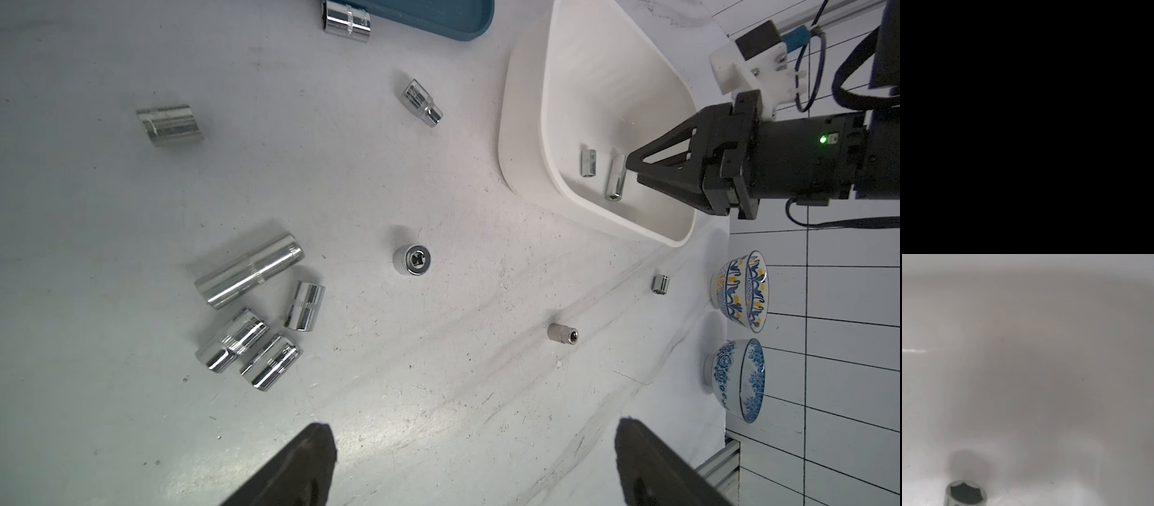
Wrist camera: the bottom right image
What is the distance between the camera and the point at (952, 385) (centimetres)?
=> about 9.6cm
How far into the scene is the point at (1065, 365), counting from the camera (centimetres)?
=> about 10.0cm
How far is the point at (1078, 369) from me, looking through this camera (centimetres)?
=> about 10.1cm
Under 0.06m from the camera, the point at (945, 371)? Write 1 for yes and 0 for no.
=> 0
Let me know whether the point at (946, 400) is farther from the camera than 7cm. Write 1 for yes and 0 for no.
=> 1
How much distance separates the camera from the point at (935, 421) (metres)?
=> about 0.098m
